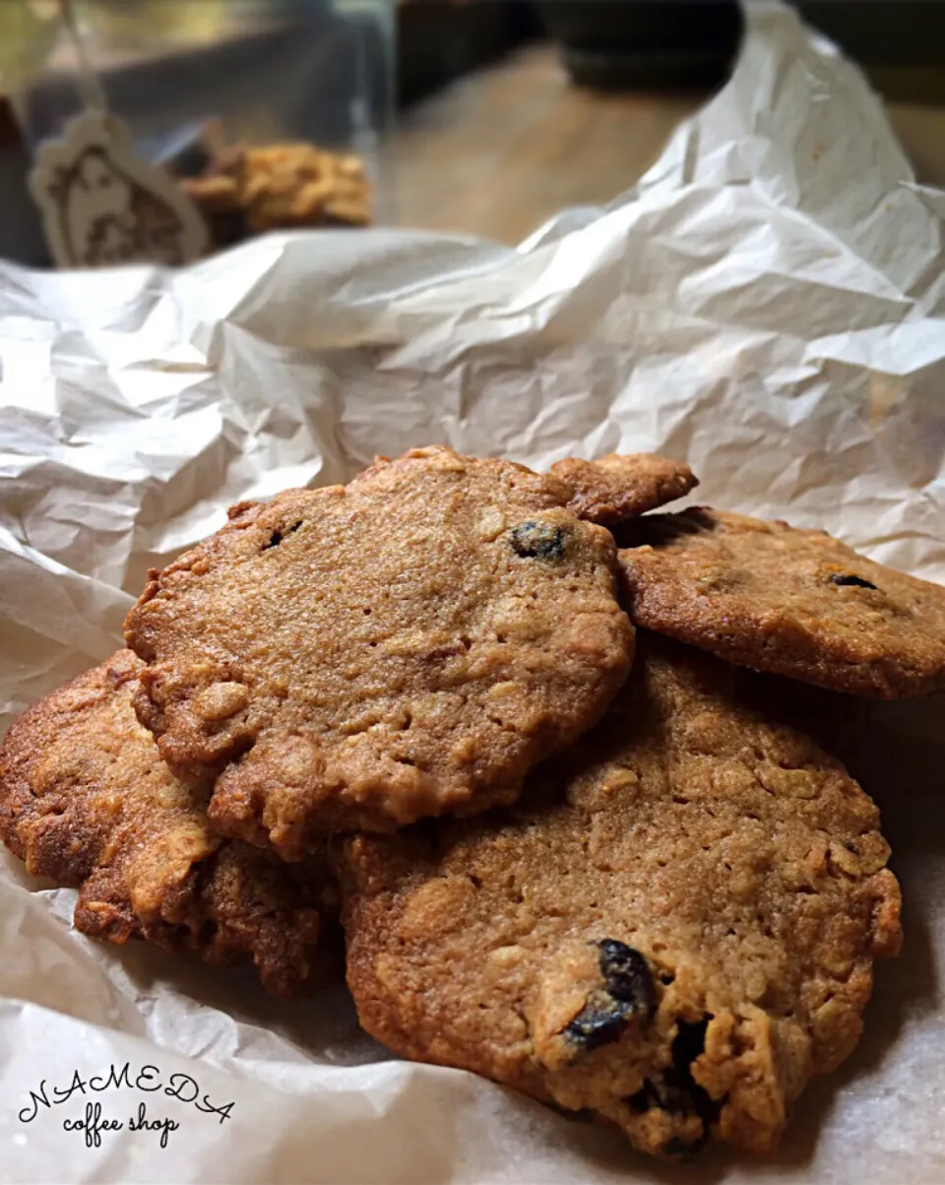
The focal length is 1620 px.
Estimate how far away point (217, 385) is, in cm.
28.6
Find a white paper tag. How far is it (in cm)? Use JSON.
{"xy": [110, 200], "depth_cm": 40.7}
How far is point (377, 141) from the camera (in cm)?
51.1
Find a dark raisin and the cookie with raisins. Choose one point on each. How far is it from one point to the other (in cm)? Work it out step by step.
Dark raisin: at (680, 1085), depth ≈ 18.9 cm
Cookie with raisins: at (640, 917), depth ≈ 19.7 cm
Gap across the image ≈ 1.8 cm
Depth gap = 19.7 − 18.9 = 0.8 cm
Straight-line distance = √(gap across the image² + depth gap²) = √(1.8² + 0.8²) = 2.0 cm
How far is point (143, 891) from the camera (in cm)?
20.7
